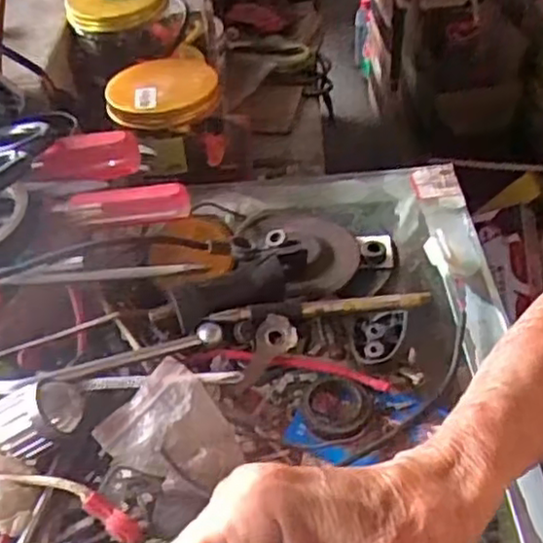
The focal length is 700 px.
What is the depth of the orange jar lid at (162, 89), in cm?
50.4
